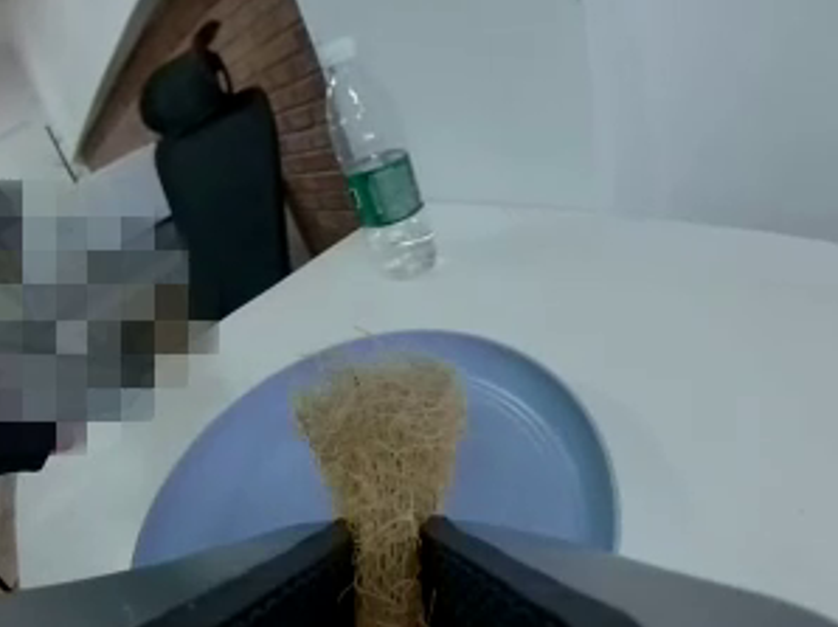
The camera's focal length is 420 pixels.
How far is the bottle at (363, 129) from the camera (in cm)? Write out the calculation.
Physical size ≈ 22.6 cm
Edges: (332, 41), (414, 274)
Size in the image = sqrt((414 - 332)^2 + (274 - 41)^2) = 247 px
Depth = focal length * physical size / size in the image = 420 * 22.6 / 247 = 38.4 cm
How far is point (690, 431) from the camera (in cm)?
19.2
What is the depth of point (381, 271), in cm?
44.3
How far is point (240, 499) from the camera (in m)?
0.248
